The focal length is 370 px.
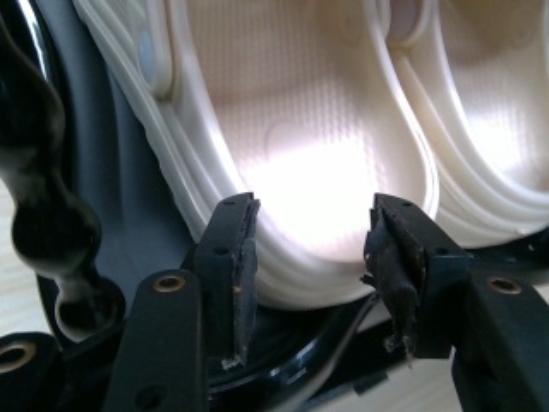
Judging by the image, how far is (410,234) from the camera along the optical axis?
0.265 feet

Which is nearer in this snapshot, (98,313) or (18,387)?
(18,387)

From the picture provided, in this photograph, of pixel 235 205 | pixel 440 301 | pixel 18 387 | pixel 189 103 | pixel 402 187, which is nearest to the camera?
pixel 18 387

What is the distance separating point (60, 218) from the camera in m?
0.075

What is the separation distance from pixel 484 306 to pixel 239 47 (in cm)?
13.9

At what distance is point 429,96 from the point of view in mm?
154

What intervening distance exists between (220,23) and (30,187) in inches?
4.67

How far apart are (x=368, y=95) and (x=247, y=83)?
0.051 meters

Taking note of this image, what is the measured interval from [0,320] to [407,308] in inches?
10.89

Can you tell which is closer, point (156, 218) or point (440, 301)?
point (440, 301)

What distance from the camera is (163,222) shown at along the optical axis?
16.0 centimetres

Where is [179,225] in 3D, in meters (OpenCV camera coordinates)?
(-0.041, 0.008, 0.162)

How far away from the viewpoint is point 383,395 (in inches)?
9.07

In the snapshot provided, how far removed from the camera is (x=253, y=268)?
0.305 ft

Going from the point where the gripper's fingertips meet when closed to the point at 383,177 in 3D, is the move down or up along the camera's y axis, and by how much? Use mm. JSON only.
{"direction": "up", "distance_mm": 19}

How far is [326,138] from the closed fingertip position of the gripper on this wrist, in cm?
5.8

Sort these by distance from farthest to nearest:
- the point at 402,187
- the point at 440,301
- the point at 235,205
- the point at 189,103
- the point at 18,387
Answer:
the point at 402,187
the point at 189,103
the point at 235,205
the point at 440,301
the point at 18,387

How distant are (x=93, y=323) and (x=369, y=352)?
19.7cm

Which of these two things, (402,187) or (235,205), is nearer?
(235,205)

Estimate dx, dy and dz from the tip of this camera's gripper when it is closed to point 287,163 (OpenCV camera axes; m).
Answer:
(-0.007, -0.025, 0.041)

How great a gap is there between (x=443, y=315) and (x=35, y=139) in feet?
0.265

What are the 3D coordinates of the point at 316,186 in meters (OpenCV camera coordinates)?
(0.017, -0.008, 0.151)

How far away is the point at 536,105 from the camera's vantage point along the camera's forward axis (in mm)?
176

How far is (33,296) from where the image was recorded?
0.863 ft

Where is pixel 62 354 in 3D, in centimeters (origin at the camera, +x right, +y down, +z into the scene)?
(-3.5, 2.5, 6.3)

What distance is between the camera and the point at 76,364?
0.064 m

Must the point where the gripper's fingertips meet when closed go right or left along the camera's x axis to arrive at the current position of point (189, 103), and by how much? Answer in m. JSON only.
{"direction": "left", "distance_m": 0.040}
